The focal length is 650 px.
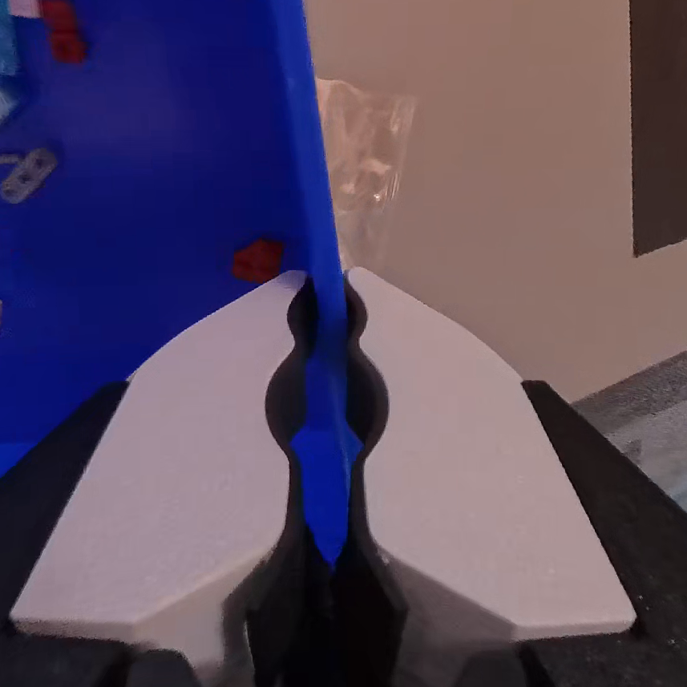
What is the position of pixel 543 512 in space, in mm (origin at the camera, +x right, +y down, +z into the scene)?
(23, 19, 77)

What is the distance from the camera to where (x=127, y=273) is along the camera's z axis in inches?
9.04

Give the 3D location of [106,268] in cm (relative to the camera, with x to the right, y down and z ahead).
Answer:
(-8.5, -2.8, 22.9)

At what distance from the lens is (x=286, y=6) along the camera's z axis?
0.307 ft

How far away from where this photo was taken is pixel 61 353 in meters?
0.246

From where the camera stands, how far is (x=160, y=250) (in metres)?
0.226

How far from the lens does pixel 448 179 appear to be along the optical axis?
0.341 metres

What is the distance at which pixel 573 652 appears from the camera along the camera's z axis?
0.064 m

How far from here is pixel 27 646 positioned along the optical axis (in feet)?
0.205

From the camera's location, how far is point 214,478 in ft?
0.262

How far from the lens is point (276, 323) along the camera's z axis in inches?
4.26
